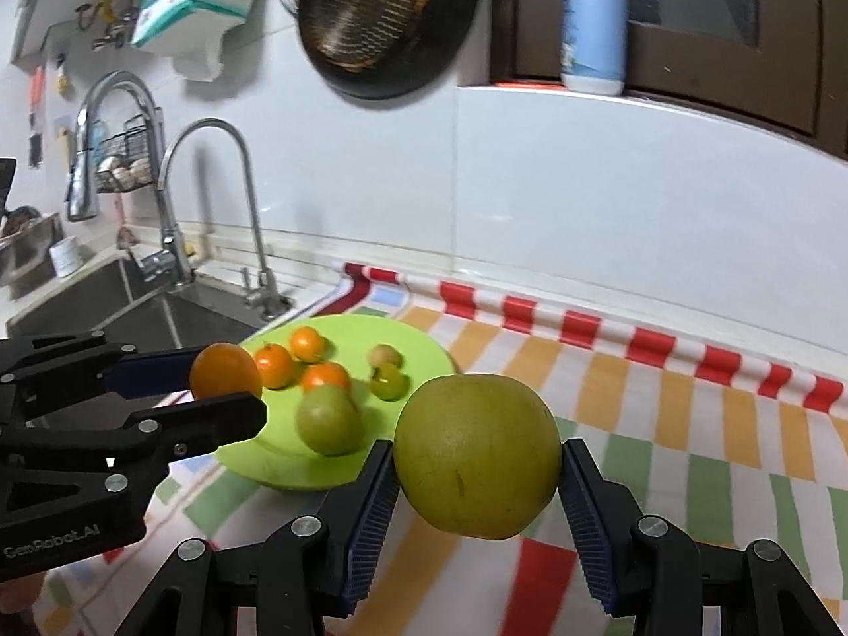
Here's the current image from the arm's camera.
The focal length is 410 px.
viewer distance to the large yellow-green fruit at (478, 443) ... 9.8 cm
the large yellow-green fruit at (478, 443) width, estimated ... 4.6 cm
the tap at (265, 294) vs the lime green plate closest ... the lime green plate
